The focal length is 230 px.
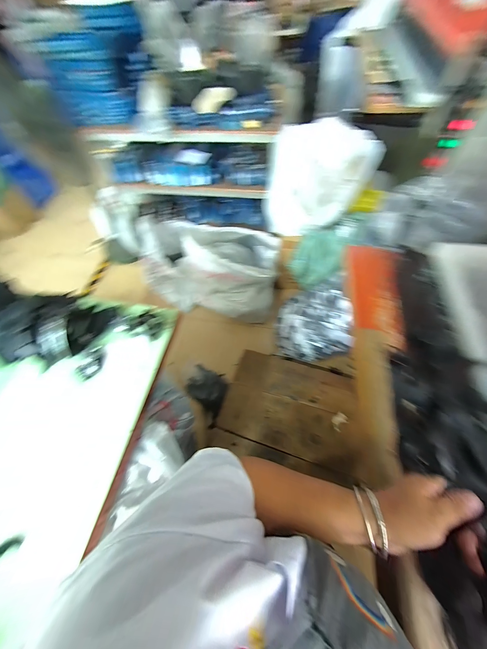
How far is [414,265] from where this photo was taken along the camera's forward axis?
61.9cm

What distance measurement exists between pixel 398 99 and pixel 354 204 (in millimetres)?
664

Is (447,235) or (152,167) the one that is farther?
(152,167)

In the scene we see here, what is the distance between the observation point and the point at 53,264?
193.8 cm

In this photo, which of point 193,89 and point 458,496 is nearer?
point 458,496

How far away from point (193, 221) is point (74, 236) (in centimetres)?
123.3

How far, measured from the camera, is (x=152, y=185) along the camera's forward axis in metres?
1.477

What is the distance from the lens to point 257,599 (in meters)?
0.135

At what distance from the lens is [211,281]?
4.979 ft

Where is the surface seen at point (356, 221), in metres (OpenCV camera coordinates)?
(0.634, -0.575, 1.269)

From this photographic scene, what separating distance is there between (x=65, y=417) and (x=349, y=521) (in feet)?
3.051

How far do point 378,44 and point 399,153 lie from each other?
4.175 feet

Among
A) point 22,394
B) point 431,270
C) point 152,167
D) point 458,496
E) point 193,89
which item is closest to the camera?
point 458,496

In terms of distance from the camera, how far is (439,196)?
808 mm

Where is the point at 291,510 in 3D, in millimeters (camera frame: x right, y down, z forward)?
(59, 228, 278)

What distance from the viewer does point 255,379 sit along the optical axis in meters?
1.333

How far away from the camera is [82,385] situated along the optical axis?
0.848 meters

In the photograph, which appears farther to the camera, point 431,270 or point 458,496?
point 431,270

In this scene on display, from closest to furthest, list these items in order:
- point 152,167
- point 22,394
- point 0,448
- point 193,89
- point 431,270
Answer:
point 431,270, point 0,448, point 22,394, point 193,89, point 152,167

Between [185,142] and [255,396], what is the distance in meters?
1.488

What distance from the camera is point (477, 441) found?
438mm

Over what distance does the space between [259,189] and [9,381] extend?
1539mm

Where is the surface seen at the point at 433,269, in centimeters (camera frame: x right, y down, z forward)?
(53.5, -15.6, 64.1)
